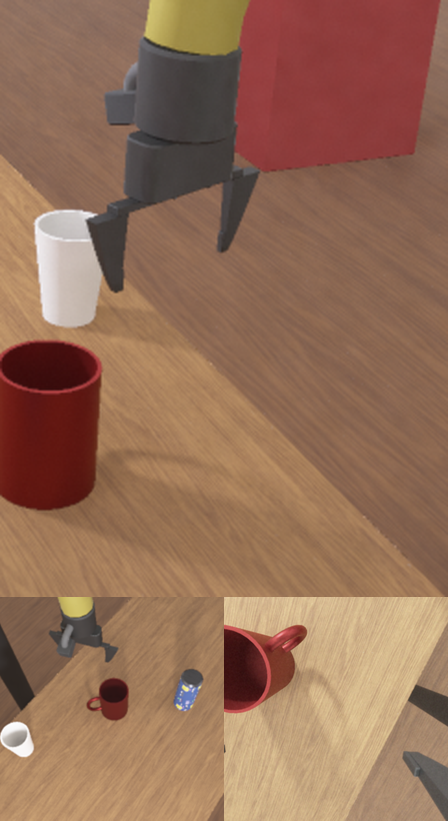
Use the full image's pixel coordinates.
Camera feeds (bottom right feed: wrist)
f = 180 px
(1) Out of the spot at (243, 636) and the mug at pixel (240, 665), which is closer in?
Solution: The spot at (243, 636) is in front.
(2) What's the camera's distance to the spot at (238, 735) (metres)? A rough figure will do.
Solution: Roughly 0.28 metres.
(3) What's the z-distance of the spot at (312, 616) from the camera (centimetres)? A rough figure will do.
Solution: It's about 23 centimetres away.
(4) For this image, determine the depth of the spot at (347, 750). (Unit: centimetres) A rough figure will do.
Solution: The depth is 29 centimetres.
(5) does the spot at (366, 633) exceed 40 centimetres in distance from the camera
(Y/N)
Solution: N
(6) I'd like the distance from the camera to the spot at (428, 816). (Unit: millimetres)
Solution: Close to 1365 millimetres.
